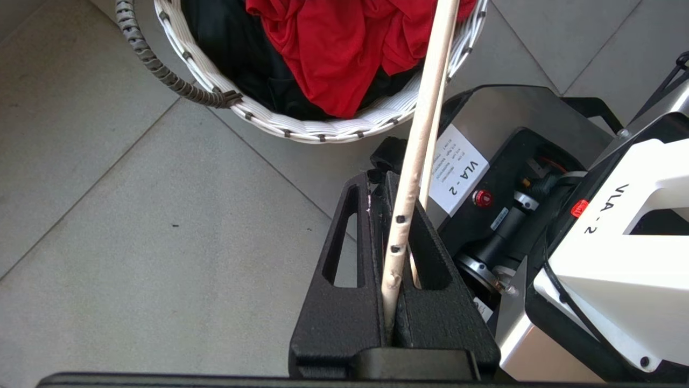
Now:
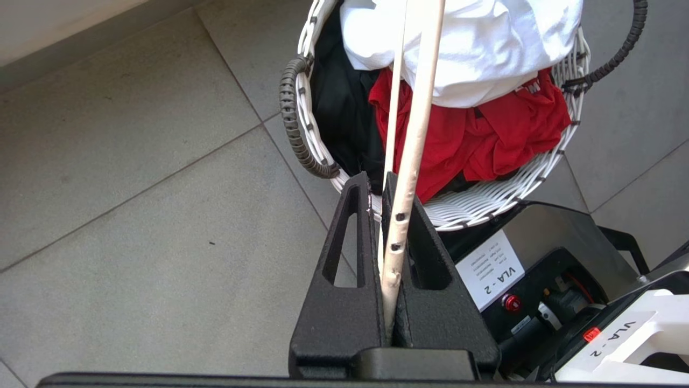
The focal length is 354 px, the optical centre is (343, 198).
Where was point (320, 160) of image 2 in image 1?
[209, 89]
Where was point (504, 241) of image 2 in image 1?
[458, 136]
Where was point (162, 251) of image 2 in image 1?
[127, 247]
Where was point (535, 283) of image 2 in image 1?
[505, 173]
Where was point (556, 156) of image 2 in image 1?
[478, 20]
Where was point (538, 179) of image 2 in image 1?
[464, 51]
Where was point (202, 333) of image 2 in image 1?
[194, 315]
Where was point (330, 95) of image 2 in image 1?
[208, 19]
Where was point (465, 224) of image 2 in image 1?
[395, 120]
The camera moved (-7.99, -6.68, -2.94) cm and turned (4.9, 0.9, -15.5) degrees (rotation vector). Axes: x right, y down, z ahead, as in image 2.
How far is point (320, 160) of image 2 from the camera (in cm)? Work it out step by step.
Same point in image 1: (209, 89)
Lens distortion: small
Corrected for the turn = (209, 89) rotated by (-4.9, -0.9, 15.5) degrees = (236, 89)
Shift in x = 236 - 320 = -84 px
Pixels from centre = 236 - 343 = -107 px
Depth = (focal length · move right - pixels from centre · move ahead) / shift = (354 · (-7.99) - (-107) · (-2.94)) / (-84) = (-2828.46 - 314.58) / (-84) = -3143.04 / (-84) = 37.4 cm
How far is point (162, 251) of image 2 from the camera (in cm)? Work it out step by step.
Same point in image 1: (127, 247)
Lens distortion: small
Corrected for the turn = (127, 247) rotated by (-4.9, -0.9, 15.5) degrees = (108, 217)
Shift in x = 108 - 162 = -54 px
Pixels from centre = 108 - 343 = -235 px
Depth = (focal length · move right - pixels from centre · move ahead) / shift = (354 · (-7.99) - (-235) · (-2.94)) / (-54) = (-2828.46 - 690.9) / (-54) = -3519.36 / (-54) = 65.2 cm
